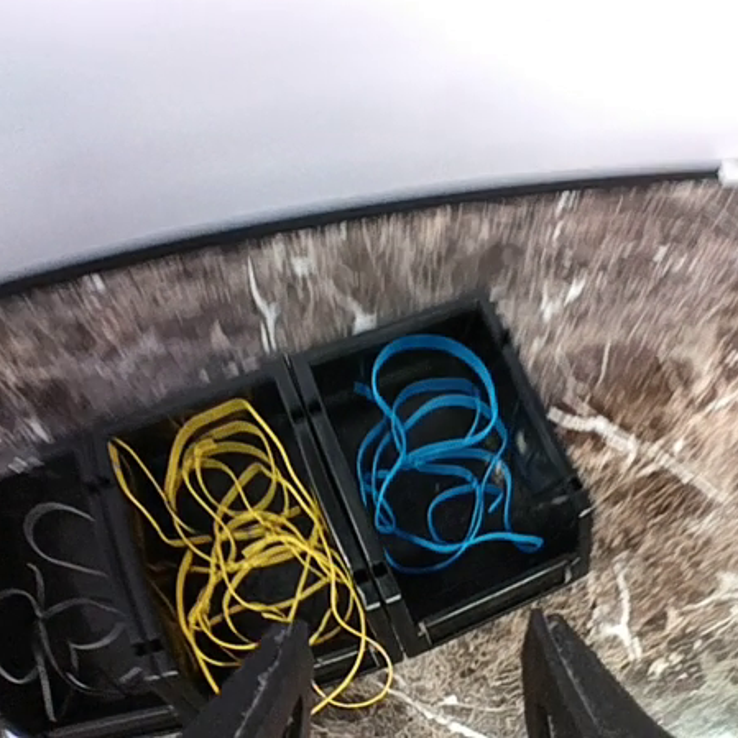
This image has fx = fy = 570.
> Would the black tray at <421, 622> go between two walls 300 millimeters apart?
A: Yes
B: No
A
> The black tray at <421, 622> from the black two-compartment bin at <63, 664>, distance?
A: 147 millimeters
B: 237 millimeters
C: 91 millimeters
B
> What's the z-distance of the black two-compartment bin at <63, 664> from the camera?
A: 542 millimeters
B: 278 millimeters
B
